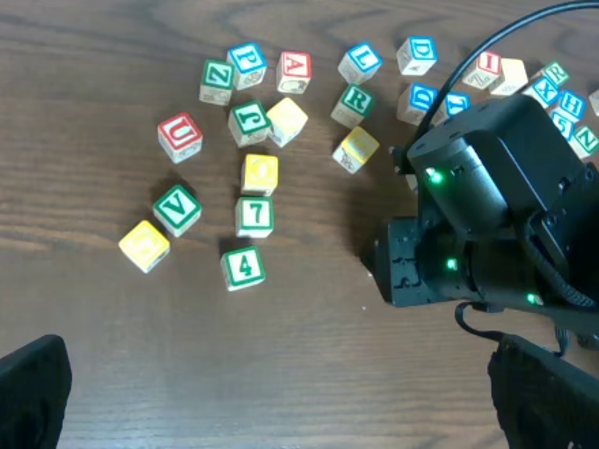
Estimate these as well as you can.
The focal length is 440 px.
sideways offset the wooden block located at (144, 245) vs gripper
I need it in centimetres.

It comes to 10.8cm to the left.

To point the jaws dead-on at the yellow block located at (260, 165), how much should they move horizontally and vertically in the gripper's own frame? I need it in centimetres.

Go 1.5cm to the left and 7.4cm down.

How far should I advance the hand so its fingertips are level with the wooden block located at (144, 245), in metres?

The wooden block located at (144, 245) is 0.240m ahead.

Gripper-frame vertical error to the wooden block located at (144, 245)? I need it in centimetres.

Go 11.8cm down.

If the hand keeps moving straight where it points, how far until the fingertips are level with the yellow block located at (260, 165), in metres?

Approximately 0.309m.

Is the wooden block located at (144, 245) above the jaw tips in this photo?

Yes.

